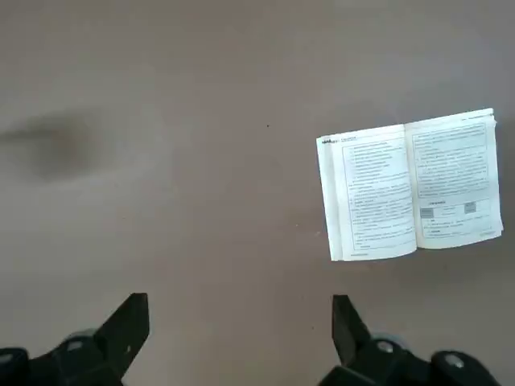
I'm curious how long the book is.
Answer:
0.344 meters
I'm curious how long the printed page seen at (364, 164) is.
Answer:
0.235 meters
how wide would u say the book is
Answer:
0.239 meters
